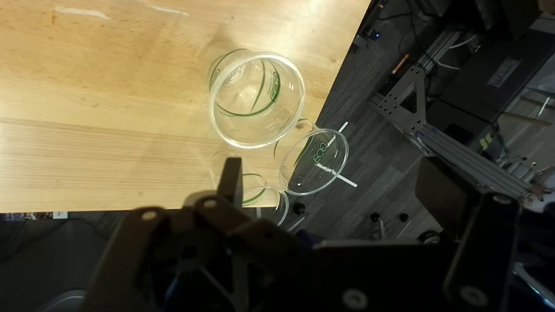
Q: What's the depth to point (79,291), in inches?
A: Around 42.0in.
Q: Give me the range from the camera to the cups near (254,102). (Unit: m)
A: It's 0.422m away.
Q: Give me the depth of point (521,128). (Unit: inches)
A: Its depth is about 62.1in.
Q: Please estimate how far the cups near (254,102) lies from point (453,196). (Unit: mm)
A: About 320mm apart.
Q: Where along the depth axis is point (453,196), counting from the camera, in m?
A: About 0.132m from the camera.
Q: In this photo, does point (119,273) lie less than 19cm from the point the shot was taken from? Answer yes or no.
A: Yes.
